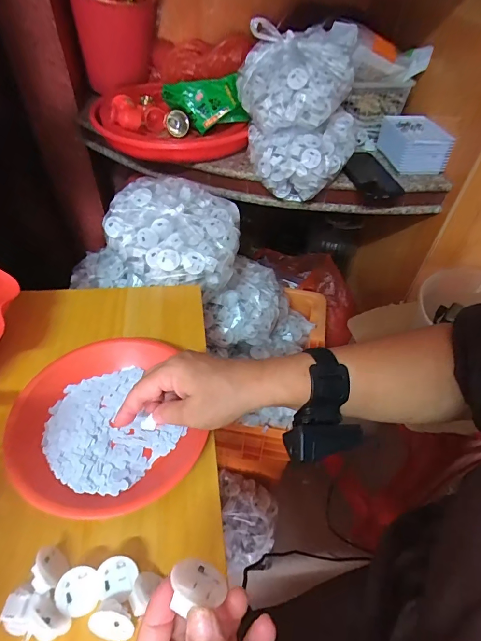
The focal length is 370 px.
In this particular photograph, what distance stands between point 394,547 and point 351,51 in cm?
72.4

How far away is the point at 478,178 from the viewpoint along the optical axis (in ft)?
2.303

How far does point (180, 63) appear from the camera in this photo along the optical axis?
2.576 ft

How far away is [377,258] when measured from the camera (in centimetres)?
119.9

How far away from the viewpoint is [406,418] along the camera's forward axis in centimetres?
34.8

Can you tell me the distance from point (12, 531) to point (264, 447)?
0.448 metres

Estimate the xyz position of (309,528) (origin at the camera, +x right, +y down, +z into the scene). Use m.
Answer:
(0.149, 0.449, 0.793)

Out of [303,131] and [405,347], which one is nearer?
[405,347]

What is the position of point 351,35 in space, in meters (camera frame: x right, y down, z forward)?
(0.180, -0.463, 0.596)

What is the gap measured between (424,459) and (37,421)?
58.0 centimetres

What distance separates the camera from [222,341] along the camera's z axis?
665 millimetres

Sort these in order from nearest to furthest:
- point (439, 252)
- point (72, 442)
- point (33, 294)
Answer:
point (72, 442)
point (33, 294)
point (439, 252)

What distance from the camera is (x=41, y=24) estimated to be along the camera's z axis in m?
0.692

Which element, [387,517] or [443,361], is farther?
[387,517]

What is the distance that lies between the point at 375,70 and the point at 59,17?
63.0 cm

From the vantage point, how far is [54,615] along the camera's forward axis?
0.270 meters

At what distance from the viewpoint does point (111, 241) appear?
57.3 centimetres

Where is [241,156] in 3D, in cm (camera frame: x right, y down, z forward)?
(0.2, -32.2, 72.0)

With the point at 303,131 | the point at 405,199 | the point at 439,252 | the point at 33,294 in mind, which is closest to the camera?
the point at 33,294

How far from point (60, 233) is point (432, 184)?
865 millimetres

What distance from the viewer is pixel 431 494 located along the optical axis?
1.984 ft

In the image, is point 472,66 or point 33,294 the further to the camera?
point 472,66

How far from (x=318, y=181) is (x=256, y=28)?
0.859 ft
